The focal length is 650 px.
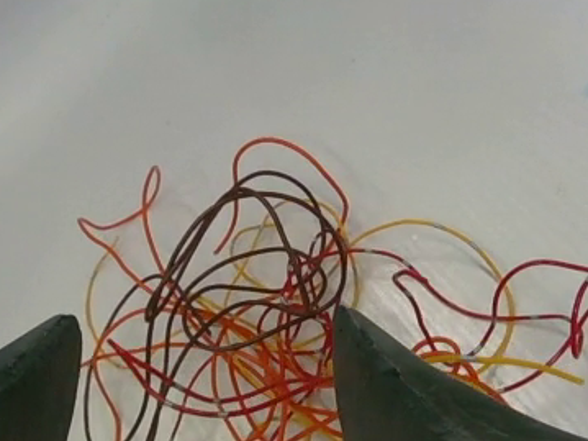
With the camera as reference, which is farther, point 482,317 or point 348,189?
point 348,189

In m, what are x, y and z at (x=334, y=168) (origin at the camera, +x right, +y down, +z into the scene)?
(0.017, -0.023, 0.289)

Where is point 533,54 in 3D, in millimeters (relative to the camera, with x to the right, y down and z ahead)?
(97, -68, 278)

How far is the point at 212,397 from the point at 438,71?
17.0 centimetres

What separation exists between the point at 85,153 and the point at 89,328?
112 millimetres

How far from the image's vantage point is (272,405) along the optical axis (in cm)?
24.4

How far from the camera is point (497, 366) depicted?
223 mm

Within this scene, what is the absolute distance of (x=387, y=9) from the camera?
322mm

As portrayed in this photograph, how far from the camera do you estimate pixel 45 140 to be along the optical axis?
1.265 ft

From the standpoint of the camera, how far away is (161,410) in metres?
0.26

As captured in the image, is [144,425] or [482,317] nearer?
[482,317]

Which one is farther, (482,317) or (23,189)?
(23,189)

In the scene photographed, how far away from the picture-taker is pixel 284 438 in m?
0.24

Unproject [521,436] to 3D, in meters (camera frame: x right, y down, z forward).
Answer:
(0.027, 0.026, 0.079)

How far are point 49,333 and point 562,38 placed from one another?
23.9 cm

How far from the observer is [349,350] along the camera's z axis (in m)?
0.13

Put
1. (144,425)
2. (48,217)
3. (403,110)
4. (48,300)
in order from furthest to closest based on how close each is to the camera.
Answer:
(48,217), (48,300), (403,110), (144,425)

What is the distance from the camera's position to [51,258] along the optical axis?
33.4cm

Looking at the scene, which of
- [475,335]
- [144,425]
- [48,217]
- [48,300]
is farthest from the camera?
[48,217]

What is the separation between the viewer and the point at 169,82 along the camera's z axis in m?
0.36

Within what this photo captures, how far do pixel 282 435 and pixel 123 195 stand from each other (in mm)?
158

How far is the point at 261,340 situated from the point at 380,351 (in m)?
0.14

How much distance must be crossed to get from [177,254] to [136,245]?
3.9cm
